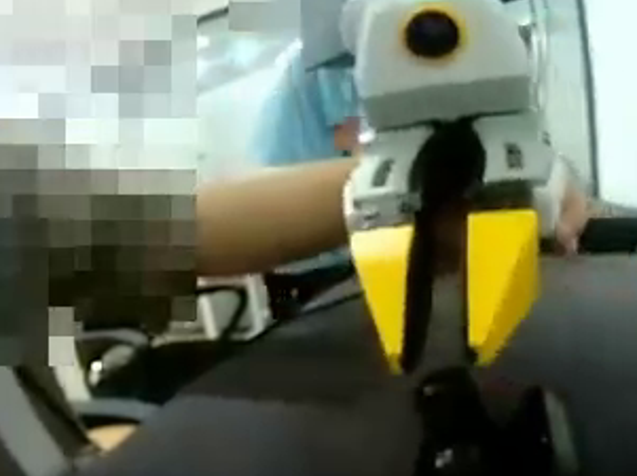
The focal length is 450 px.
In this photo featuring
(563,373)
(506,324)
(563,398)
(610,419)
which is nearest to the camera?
(506,324)

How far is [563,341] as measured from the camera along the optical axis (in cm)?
24.7

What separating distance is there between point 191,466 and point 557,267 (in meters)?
0.453

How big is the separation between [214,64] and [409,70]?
9.813ft

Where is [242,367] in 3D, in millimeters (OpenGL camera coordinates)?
(-56, -86, -300)

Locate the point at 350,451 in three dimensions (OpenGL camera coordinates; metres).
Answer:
(0.010, -0.088, -0.170)

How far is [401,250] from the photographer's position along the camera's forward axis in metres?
0.127

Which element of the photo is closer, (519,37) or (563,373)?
(519,37)

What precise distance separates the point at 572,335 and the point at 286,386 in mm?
188

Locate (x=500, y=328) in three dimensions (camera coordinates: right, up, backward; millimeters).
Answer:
(43, -21, -99)

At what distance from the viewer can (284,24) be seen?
8.397ft

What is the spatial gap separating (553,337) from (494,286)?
195 mm

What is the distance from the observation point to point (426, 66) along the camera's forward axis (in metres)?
0.177

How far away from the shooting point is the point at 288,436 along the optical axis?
0.192 meters

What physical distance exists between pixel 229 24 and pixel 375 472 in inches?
121.95

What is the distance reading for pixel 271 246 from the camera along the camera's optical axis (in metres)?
0.325

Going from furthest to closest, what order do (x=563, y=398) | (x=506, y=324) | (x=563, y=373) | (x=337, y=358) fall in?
(x=337, y=358) → (x=563, y=373) → (x=563, y=398) → (x=506, y=324)

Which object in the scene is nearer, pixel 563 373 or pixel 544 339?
pixel 563 373

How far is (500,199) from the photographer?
136 millimetres

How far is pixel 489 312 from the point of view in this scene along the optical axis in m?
0.099

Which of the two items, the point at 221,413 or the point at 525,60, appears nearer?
the point at 525,60

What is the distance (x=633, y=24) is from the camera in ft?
3.822

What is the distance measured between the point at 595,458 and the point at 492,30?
17.5cm
